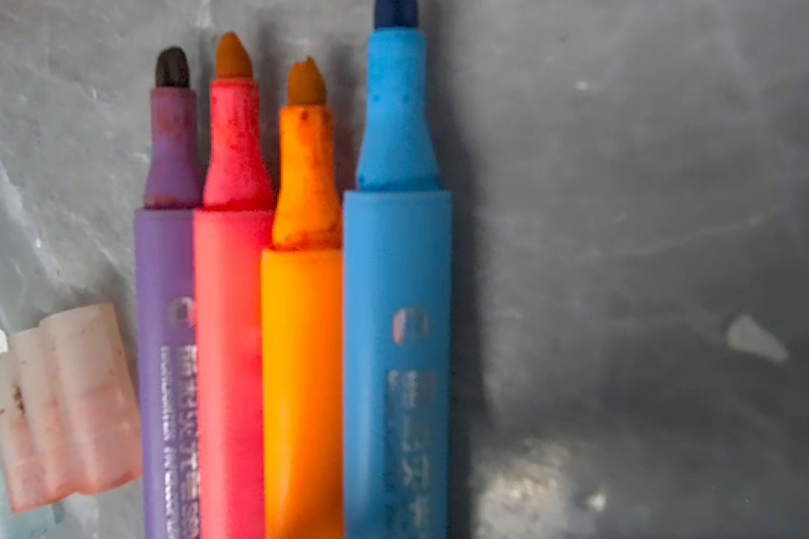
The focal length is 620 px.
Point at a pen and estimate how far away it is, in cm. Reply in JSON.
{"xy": [236, 191], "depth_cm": 9.9}
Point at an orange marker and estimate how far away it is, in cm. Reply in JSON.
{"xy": [305, 266], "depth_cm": 9.0}
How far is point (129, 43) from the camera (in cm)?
12.7
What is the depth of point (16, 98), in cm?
15.4
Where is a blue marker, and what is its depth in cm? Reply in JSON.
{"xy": [397, 207], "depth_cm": 8.1}
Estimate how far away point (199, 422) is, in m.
0.107
